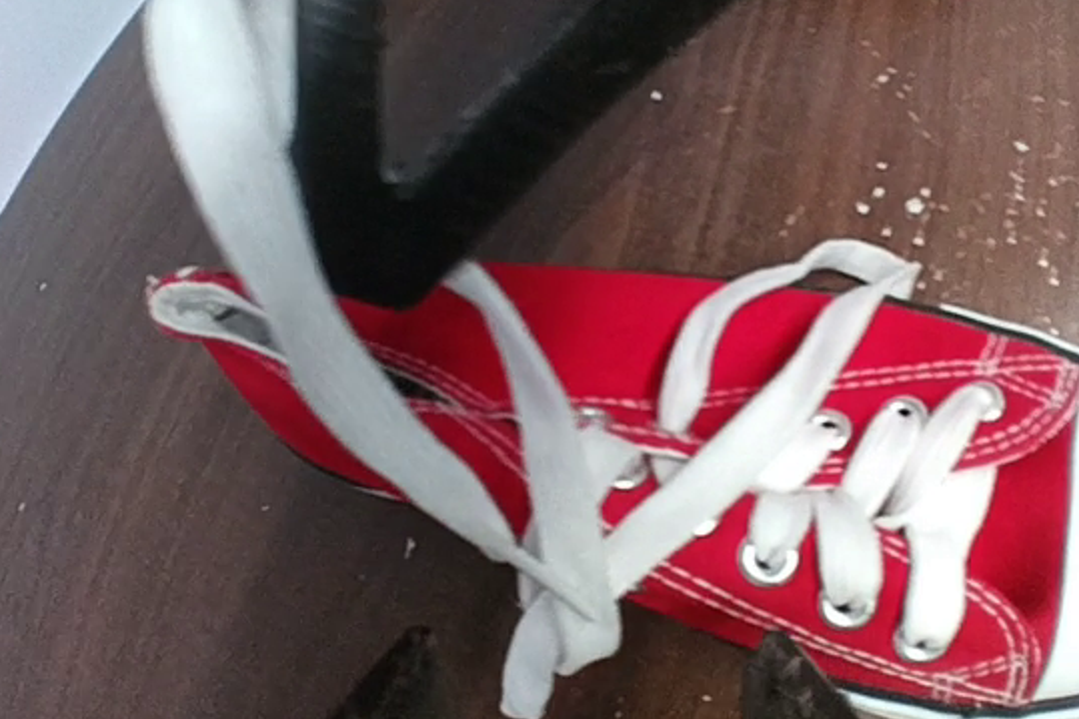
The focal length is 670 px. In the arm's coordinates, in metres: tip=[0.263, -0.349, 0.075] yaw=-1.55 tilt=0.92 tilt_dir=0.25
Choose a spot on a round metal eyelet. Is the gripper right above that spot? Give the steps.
Round metal eyelet: pixel (767, 575)
Going straight down, the gripper lands at: (602, 662)
Error right in the image ~ 0.026 m
Error up in the image ~ 0.013 m
Image right, in the arm's axes = (cos(yaw), sin(yaw)) = (cos(-1.55), sin(-1.55)) = (0.021, -1.000)
Image up, in the arm's axes = (-sin(yaw), cos(yaw)) = (1.000, 0.021)
Move = error right * image right + error up * image up = 0.026 * (0.021, -1.000) + 0.013 * (1.000, 0.021) = (0.014, -0.026) m
Target = tip + move = (0.263, -0.349) + (0.014, -0.026) = (0.277, -0.375) m
Distance to move = sqrt(0.014**2 + (-0.026)**2) = 0.030 m
Lined up (within 0.02 m)? 0.030 >= 0.02, so no
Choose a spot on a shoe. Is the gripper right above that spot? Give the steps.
Shoe: pixel (927, 493)
Going straight down, the gripper lands at: (602, 662)
Error right in the image ~ 0.057 m
Error up in the image ~ 0.025 m
Image right, in the arm's axes = (cos(yaw), sin(yaw)) = (cos(-1.55), sin(-1.55)) = (0.021, -1.000)
Image up, in the arm's axes = (-sin(yaw), cos(yaw)) = (1.000, 0.021)
Move = error right * image right + error up * image up = 0.057 * (0.021, -1.000) + 0.025 * (1.000, 0.021) = (0.026, -0.056) m
Target = tip + move = (0.263, -0.349) + (0.026, -0.056) = (0.289, -0.405) m
Distance to move = sqrt(0.026**2 + (-0.056)**2) = 0.062 m
Lined up (within 0.02 m)? 0.062 >= 0.02, so no
